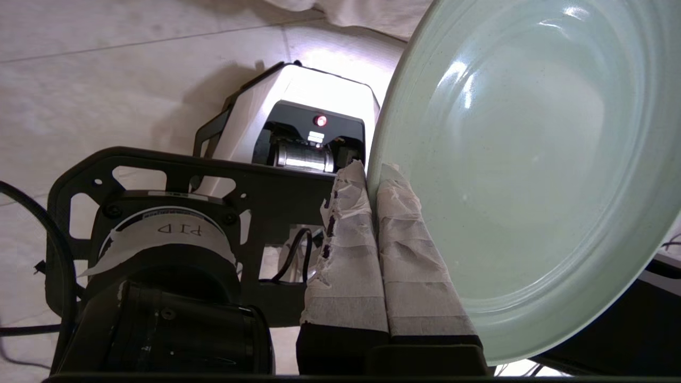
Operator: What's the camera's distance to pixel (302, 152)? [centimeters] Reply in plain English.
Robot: The camera sees pixel (302, 152) at a depth of 93.8cm.
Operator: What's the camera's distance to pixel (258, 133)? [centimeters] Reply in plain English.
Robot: The camera sees pixel (258, 133) at a depth of 82.5cm.
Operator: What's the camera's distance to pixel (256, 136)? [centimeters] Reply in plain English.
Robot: The camera sees pixel (256, 136) at a depth of 82.4cm.
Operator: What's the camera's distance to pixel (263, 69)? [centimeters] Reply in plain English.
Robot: The camera sees pixel (263, 69) at a depth of 102.9cm.
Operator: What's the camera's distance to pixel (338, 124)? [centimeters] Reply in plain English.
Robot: The camera sees pixel (338, 124) at a depth of 93.1cm.
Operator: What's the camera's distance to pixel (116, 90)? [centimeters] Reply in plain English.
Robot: The camera sees pixel (116, 90) at a depth of 91.4cm.
